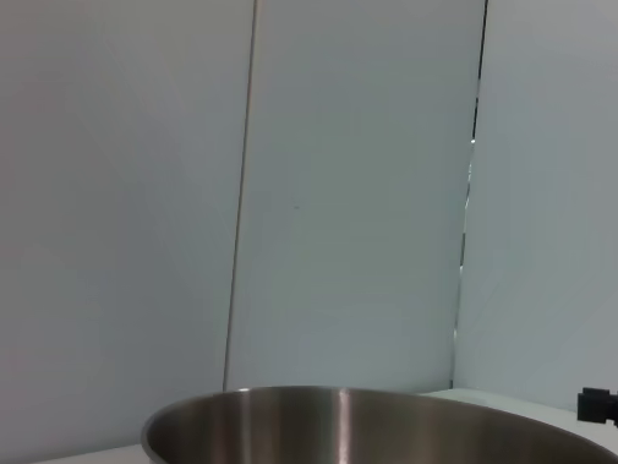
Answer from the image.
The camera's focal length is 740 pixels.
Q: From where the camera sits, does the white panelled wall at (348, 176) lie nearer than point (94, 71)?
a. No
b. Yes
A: a
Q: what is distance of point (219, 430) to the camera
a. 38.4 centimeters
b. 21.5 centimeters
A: a
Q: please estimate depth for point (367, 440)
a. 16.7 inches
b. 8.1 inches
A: a
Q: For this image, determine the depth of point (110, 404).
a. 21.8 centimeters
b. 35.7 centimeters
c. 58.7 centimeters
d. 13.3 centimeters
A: c
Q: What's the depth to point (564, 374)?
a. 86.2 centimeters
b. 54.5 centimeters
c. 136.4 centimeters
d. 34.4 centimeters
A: a
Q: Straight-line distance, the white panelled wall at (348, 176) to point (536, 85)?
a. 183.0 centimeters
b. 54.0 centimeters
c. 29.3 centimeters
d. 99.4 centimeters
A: c
